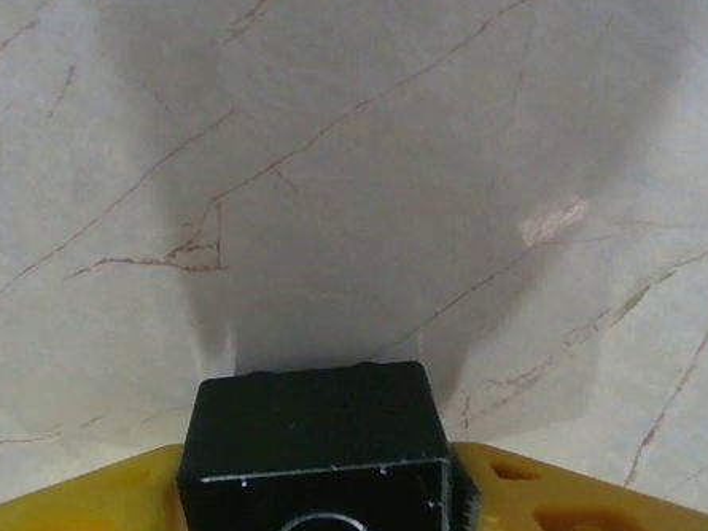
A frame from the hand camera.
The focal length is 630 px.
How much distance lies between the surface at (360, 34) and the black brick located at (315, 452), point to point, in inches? 2.0in
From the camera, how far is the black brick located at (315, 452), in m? 0.076m
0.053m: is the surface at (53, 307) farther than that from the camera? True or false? true
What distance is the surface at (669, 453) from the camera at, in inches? 4.2in
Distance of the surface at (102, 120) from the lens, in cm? 7.7cm
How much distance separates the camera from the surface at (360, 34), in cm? 7.5cm
